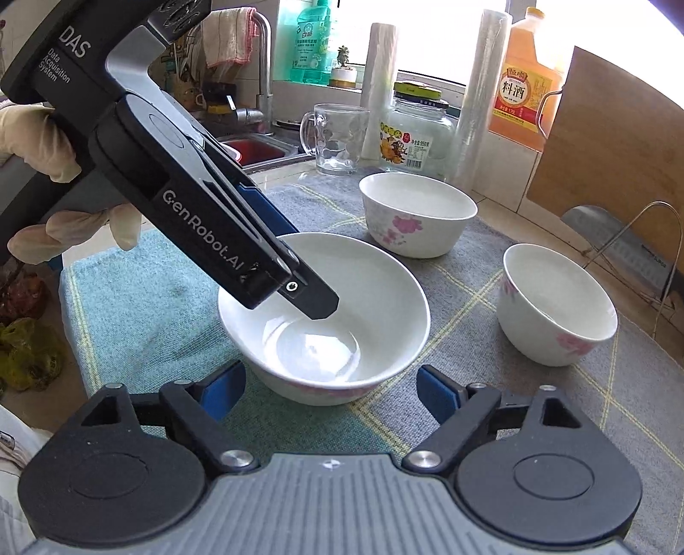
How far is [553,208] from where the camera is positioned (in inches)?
12.59

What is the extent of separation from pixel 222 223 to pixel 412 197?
0.889 ft

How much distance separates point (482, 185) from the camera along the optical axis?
0.459 meters

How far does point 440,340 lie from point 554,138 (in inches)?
12.61

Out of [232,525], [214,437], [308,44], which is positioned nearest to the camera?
[232,525]

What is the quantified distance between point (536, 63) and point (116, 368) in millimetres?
604

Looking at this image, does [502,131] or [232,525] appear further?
[502,131]

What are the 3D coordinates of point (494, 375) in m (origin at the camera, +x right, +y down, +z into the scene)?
(0.114, 0.057, 0.196)

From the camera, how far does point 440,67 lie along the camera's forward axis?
530 millimetres

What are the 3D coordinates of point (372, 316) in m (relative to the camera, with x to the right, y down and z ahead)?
(0.023, 0.014, 0.183)

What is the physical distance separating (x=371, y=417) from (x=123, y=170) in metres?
0.164

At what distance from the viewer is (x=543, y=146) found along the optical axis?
1.193 ft

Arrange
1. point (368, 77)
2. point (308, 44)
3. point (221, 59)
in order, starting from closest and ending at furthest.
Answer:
point (368, 77), point (221, 59), point (308, 44)

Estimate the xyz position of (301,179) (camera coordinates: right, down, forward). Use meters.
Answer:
(-0.041, -0.156, 0.415)

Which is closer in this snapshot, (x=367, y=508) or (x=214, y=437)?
(x=367, y=508)

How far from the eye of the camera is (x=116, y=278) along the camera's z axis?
0.737 ft

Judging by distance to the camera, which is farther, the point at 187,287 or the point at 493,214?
the point at 493,214

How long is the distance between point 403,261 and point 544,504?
0.826 feet

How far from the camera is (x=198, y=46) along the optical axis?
732 millimetres

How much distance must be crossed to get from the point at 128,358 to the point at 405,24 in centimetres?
81.5

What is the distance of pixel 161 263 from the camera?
24.5 cm

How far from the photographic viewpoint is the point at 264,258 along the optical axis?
0.106 m

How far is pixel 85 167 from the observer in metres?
0.092
